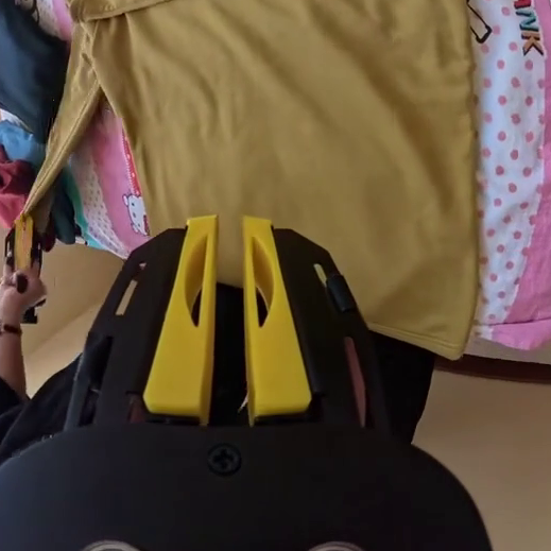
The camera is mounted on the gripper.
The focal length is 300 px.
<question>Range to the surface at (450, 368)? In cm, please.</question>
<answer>Around 91 cm.</answer>
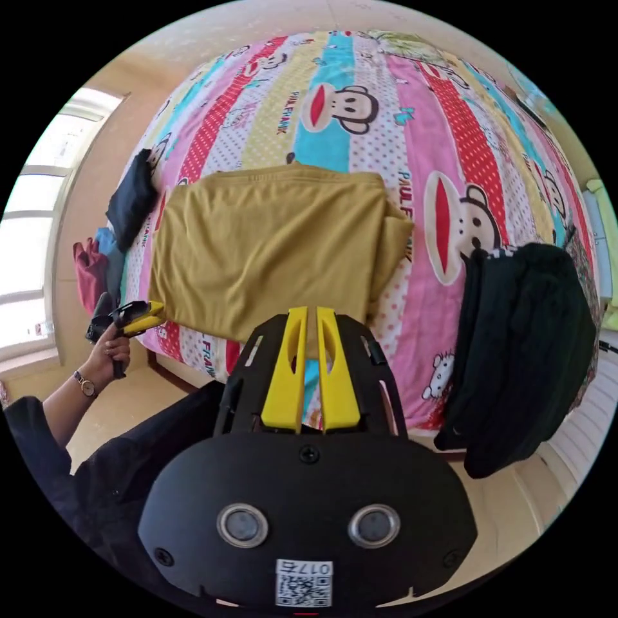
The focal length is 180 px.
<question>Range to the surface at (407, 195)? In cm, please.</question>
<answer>Around 21 cm.</answer>
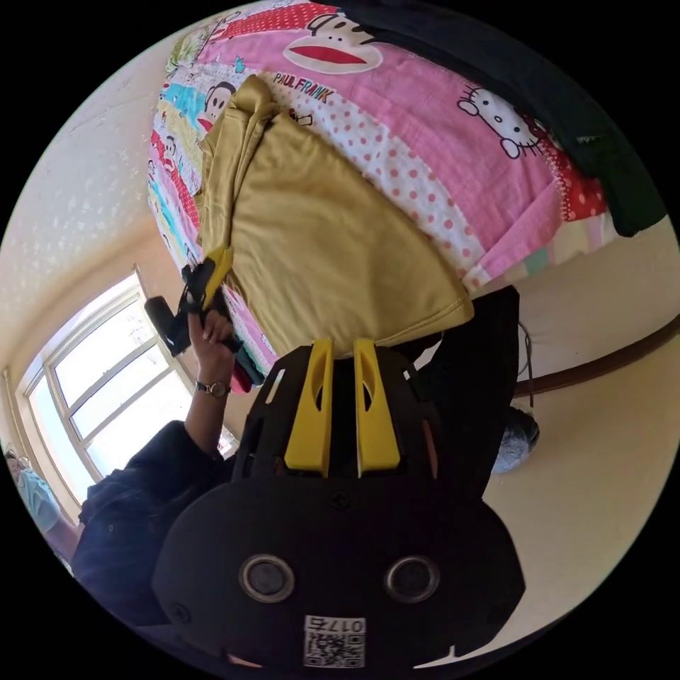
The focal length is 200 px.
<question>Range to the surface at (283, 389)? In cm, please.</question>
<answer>Around 8 cm.</answer>
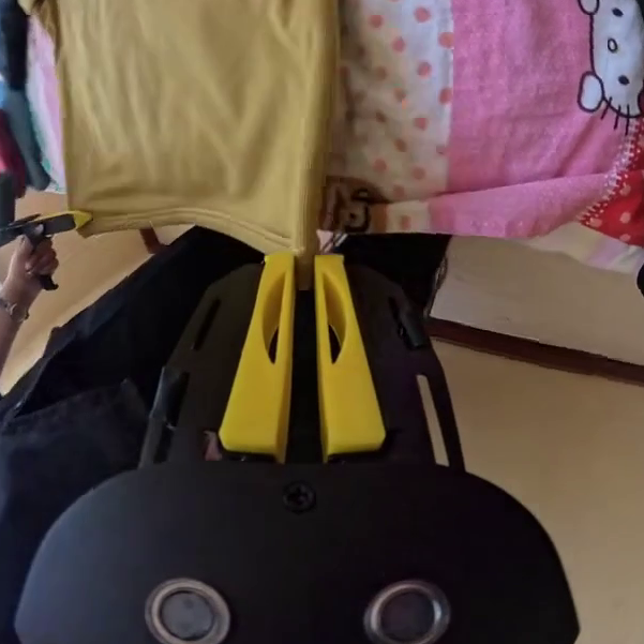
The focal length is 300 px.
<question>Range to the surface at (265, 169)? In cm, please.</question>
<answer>Around 18 cm.</answer>
